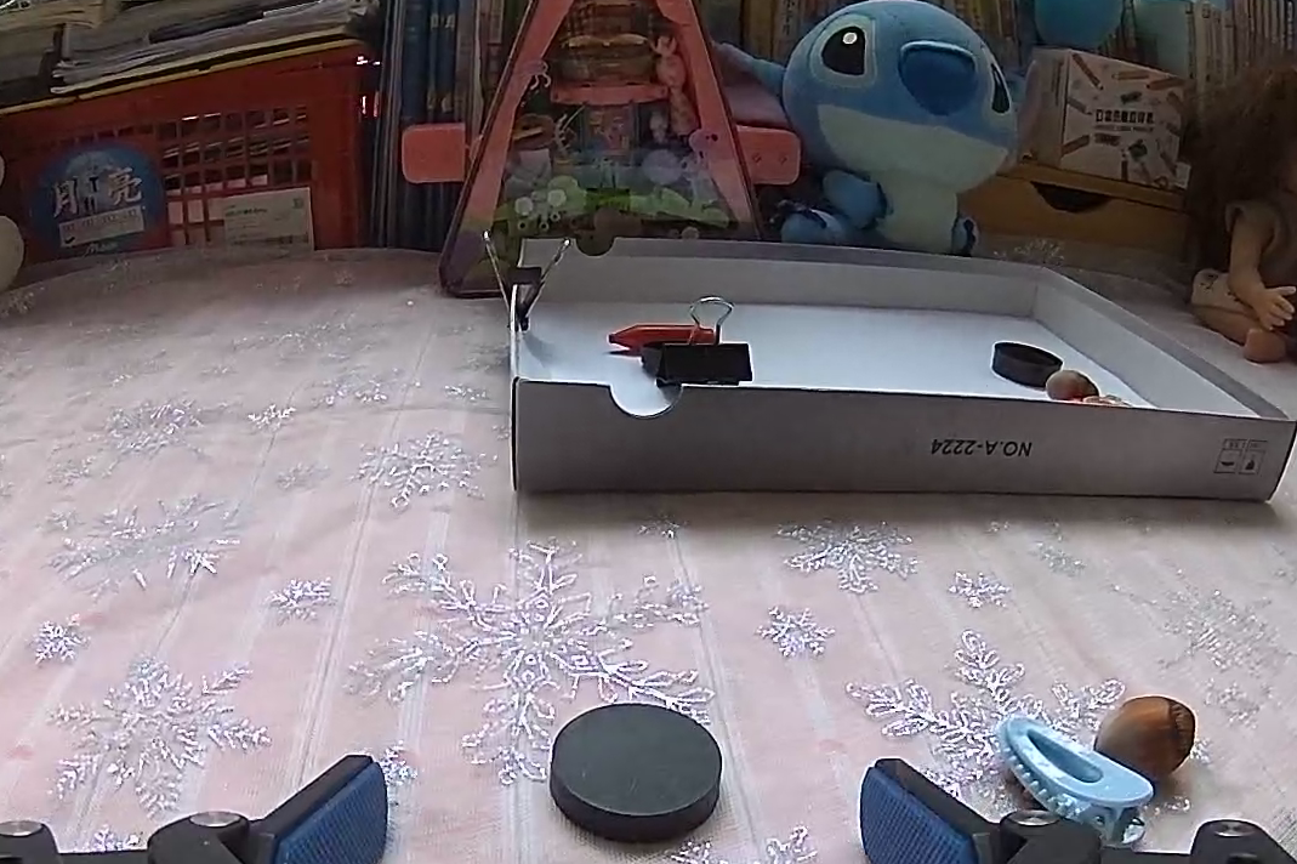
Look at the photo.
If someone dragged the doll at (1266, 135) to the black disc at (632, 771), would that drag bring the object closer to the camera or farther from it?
closer
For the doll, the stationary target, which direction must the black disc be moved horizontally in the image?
right
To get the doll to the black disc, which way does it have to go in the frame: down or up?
down
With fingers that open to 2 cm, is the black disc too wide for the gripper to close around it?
yep
